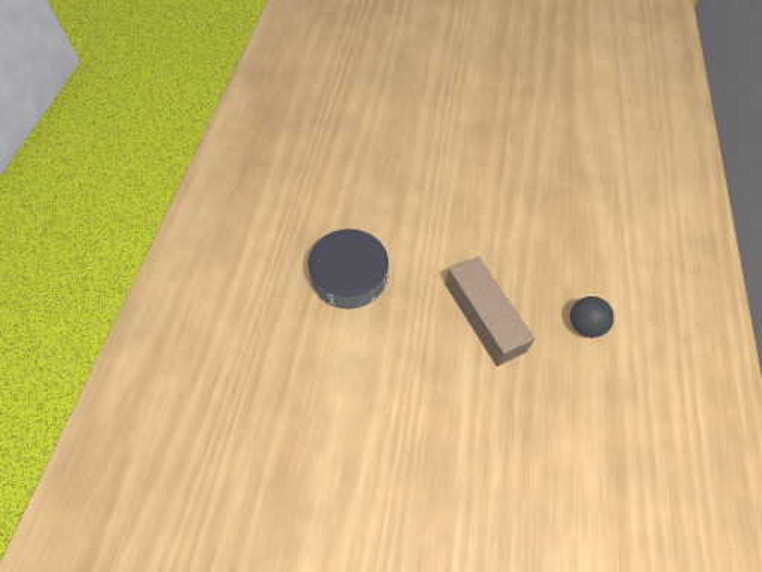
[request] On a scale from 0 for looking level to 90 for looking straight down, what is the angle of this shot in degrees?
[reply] 60
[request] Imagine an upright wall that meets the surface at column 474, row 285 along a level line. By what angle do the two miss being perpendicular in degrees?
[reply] 0
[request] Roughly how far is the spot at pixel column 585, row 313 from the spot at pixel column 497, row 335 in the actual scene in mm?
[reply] 93
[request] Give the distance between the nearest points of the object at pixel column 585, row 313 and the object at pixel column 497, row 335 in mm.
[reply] 52
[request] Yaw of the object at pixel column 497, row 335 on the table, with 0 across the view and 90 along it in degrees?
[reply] 64
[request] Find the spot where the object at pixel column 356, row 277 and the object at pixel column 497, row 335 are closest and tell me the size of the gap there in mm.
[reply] 64
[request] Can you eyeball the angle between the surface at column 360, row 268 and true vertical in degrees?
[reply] 90
